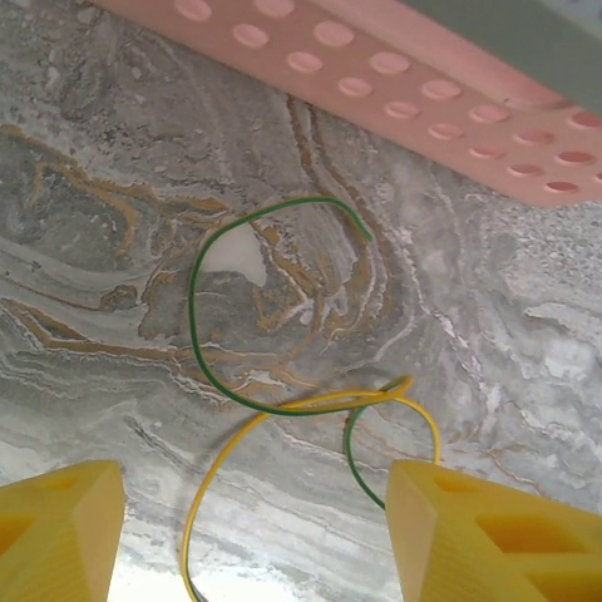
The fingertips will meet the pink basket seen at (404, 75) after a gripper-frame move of 0.03 m to the right, 0.07 m up and 0.05 m forward.
